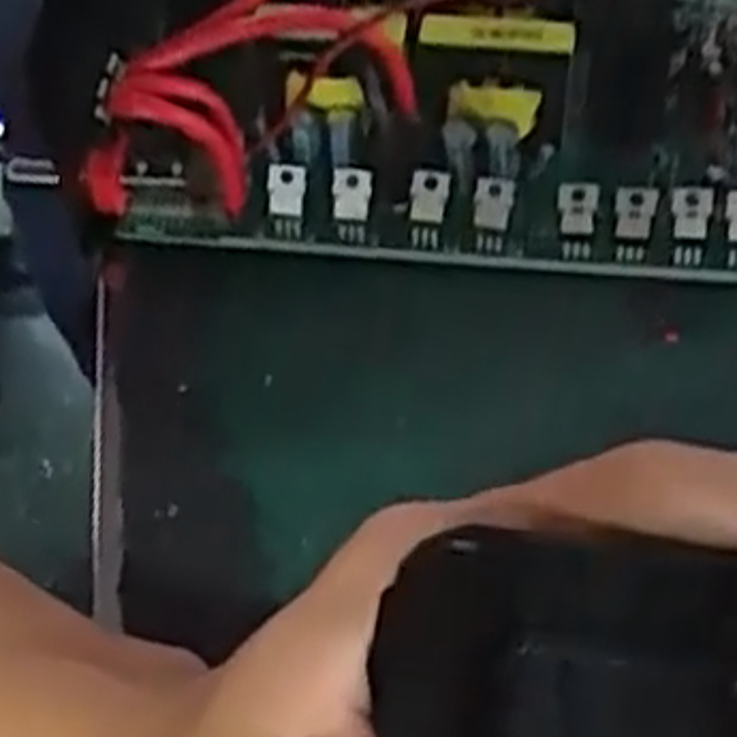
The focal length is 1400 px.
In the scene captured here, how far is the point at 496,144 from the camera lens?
14.76 inches

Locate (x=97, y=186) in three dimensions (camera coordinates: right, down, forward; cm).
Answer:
(-7.3, -4.8, 38.6)

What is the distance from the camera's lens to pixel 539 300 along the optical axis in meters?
0.38

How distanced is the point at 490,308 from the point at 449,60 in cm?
6.6

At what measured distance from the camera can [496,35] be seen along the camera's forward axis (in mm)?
378

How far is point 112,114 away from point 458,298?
0.330 feet

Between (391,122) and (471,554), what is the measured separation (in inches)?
8.88

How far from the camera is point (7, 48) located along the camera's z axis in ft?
2.65

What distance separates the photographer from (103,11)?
389 millimetres

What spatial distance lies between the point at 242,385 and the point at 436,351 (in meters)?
0.05

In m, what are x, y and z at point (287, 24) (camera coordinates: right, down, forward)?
(-0.021, -0.088, 0.375)

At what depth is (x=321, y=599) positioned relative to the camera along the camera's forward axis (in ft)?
0.67

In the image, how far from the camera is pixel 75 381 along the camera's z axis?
1.29 meters

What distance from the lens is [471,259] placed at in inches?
14.94

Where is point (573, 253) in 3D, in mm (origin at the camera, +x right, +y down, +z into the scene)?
(54, -30, 374)

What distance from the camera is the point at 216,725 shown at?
20.5cm
